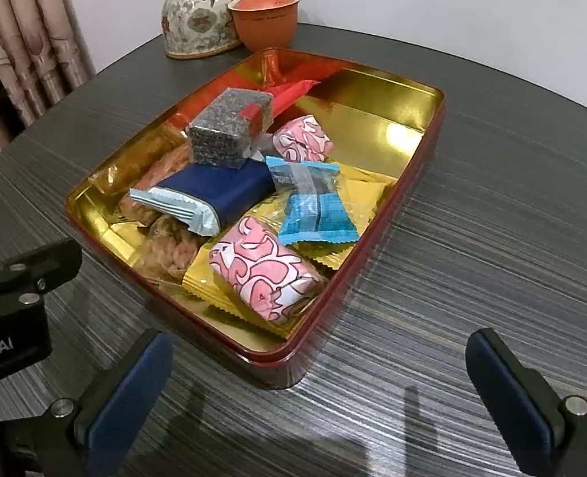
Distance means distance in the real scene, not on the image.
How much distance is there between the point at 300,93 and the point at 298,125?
9.0 centimetres

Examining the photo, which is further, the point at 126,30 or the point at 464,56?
the point at 126,30

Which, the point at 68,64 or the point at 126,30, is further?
the point at 68,64

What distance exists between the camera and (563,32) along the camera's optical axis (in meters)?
0.28

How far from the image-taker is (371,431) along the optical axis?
5.84 inches

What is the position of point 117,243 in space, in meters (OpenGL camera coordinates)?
(-0.123, -0.005, -0.225)

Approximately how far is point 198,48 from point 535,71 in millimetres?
447

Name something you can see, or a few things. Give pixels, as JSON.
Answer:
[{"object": "blue-and-clear wrapped dark sweet", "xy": [312, 201]}]

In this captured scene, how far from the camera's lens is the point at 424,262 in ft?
0.67

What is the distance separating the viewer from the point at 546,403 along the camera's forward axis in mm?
61

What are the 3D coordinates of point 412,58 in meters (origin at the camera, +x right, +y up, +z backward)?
(0.148, 0.227, -0.386)

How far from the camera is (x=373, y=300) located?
193 mm

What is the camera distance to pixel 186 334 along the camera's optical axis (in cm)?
18.8

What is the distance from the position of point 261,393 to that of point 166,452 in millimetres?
61

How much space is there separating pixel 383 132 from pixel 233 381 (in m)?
0.23

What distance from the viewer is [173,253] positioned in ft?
0.65

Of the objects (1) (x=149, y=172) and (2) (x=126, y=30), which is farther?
(2) (x=126, y=30)

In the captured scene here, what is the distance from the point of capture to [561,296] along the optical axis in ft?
0.59
